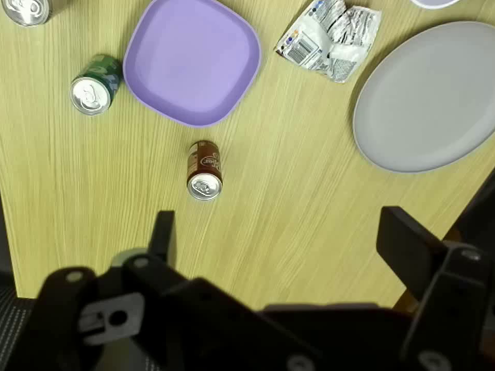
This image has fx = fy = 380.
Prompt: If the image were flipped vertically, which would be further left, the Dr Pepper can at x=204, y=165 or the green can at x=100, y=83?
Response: the green can

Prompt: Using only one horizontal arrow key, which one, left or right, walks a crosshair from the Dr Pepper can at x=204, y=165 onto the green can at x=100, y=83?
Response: left

